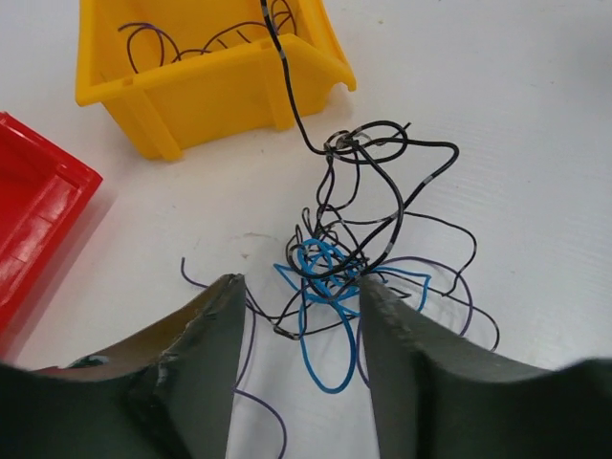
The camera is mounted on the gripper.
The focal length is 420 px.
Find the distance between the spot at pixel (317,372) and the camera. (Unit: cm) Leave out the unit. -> 23.8
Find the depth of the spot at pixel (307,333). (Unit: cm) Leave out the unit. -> 24.9
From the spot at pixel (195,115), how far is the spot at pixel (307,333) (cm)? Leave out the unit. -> 16.8
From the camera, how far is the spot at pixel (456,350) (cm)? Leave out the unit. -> 8.0
